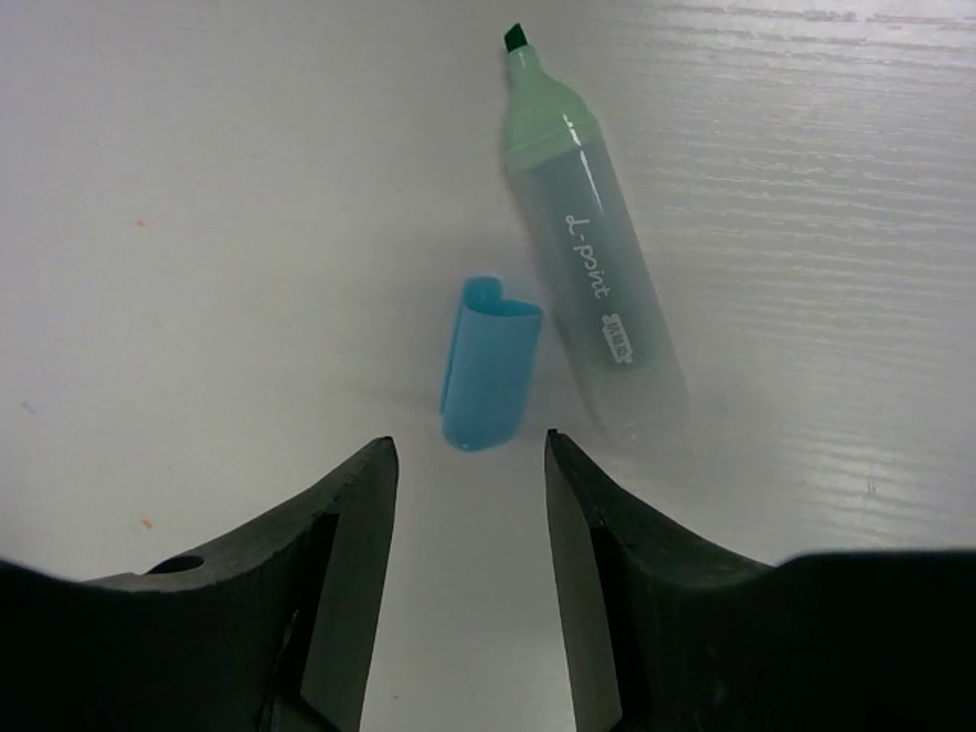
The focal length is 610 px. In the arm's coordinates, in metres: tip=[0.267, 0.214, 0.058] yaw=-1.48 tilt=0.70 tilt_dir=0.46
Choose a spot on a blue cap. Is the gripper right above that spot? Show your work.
Blue cap: pixel (496, 328)
Going straight down, the gripper lands at: (486, 430)
Offset right in the image: about 0.004 m
Offset up in the image: about 0.028 m
Image right, in the arm's axes = (cos(yaw), sin(yaw)) = (cos(-1.48), sin(-1.48)) = (0.091, -0.996)
Image up, in the arm's axes = (-sin(yaw), cos(yaw)) = (0.996, 0.091)
Move = offset right * image right + offset up * image up = 0.004 * (0.091, -0.996) + 0.028 * (0.996, 0.091) = (0.028, -0.001) m
Target = tip + move = (0.267, 0.214) + (0.028, -0.001) = (0.295, 0.213) m
Distance to move = sqrt(0.028^2 + (-0.001)^2) = 0.028 m
Lined up (within 0.02 m)? 0.028 >= 0.02, so no
